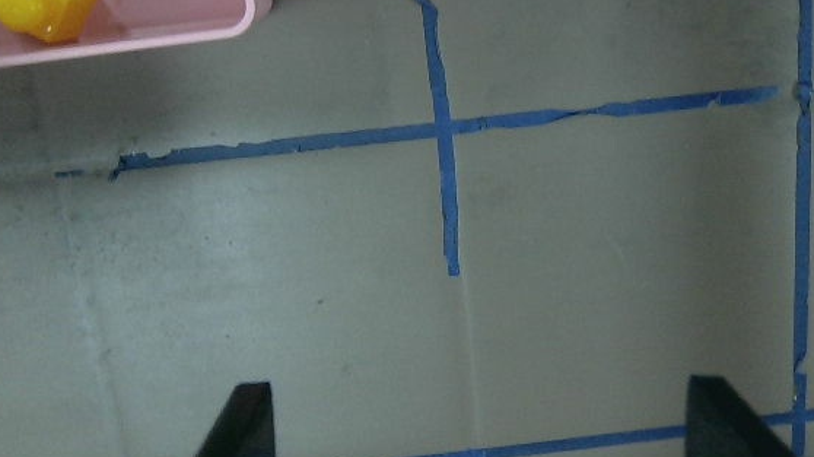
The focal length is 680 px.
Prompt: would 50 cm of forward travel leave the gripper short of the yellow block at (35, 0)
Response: no

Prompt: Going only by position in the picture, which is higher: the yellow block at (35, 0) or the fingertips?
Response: the yellow block at (35, 0)

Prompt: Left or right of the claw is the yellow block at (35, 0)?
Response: left

